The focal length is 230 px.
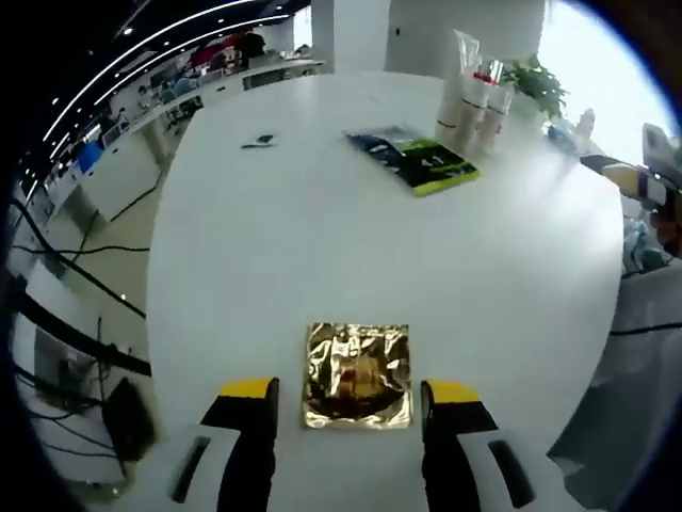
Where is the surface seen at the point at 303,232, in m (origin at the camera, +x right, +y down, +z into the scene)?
(-0.039, -0.037, 0.175)

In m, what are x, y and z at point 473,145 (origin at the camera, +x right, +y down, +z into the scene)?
(0.172, -0.187, 0.243)

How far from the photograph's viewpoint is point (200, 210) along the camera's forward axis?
0.640 ft

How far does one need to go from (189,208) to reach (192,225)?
0.121ft

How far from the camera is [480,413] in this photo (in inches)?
2.67

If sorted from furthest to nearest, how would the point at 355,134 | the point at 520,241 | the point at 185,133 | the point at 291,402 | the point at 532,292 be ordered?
the point at 185,133 > the point at 355,134 > the point at 520,241 > the point at 532,292 > the point at 291,402

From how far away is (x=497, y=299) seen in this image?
14.6cm

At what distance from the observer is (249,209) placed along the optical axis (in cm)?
19.1

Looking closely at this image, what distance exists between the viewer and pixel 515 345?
0.13 meters

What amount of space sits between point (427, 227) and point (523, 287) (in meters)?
0.10

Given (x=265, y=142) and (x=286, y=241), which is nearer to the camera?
(x=286, y=241)

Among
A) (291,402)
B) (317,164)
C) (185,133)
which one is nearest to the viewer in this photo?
(291,402)

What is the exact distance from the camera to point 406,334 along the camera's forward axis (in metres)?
0.13

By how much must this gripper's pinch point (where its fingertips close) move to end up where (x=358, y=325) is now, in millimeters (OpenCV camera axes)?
(7, -21, 12)

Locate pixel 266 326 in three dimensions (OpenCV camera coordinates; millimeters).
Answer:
(-54, 31, 136)

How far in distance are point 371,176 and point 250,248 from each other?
0.14 m

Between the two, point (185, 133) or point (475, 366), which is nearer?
point (475, 366)

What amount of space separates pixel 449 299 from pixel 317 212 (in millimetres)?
127

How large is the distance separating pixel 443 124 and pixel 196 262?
340 millimetres

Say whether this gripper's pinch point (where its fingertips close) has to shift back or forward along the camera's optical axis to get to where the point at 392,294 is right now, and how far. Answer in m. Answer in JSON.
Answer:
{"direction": "forward", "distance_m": 0.024}

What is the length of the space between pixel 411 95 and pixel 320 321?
2.043 feet

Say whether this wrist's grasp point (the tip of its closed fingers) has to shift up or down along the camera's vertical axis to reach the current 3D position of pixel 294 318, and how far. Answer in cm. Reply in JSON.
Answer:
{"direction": "up", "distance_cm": 2.5}

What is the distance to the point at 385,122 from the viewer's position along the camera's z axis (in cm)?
30.0

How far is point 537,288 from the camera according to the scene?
0.494 feet

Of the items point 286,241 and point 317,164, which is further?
point 317,164

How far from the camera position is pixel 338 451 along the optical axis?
0.323ft

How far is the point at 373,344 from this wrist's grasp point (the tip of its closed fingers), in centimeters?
2.0
